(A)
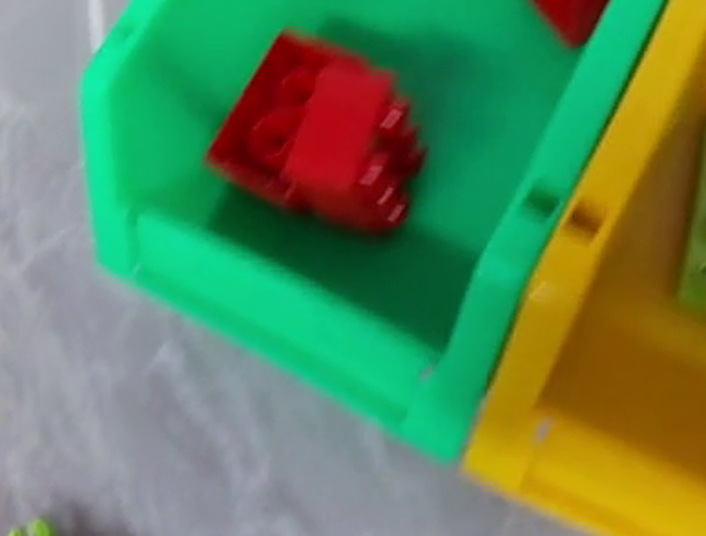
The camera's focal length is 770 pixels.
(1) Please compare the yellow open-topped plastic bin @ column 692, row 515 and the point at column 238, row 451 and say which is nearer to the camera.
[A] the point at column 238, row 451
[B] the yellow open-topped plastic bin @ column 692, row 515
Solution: B
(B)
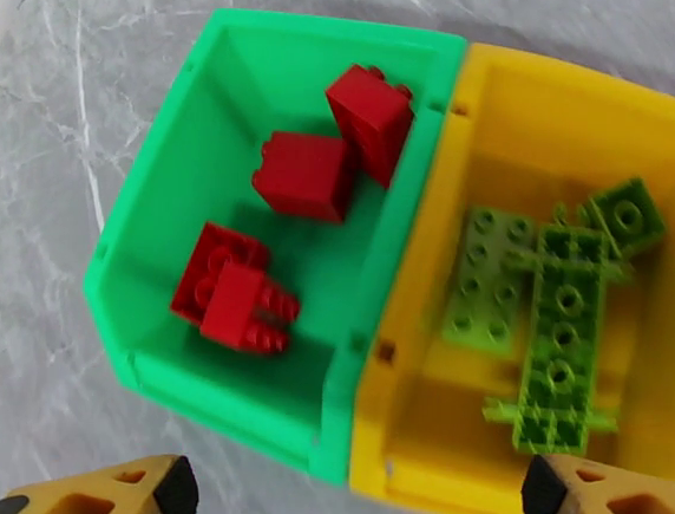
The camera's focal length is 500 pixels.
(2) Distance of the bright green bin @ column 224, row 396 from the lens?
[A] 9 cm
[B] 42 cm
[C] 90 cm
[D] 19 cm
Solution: D
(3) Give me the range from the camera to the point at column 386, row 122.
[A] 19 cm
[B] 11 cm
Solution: A
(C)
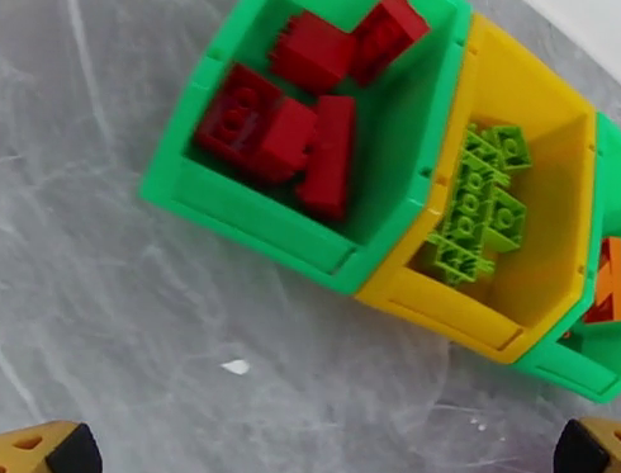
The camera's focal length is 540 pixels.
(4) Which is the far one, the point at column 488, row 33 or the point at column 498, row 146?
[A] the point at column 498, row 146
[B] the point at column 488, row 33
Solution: A
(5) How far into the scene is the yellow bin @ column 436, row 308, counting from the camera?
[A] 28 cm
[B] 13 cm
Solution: A
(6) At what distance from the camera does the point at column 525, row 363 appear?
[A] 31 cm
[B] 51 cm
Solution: A
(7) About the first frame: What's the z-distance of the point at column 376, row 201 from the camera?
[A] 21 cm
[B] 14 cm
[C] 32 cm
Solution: A
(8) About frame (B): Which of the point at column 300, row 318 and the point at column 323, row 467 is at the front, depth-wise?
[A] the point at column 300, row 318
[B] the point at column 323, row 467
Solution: B
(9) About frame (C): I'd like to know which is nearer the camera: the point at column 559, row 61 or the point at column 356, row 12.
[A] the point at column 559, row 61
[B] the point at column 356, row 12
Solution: B
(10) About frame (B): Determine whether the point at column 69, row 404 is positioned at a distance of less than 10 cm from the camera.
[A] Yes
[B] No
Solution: B
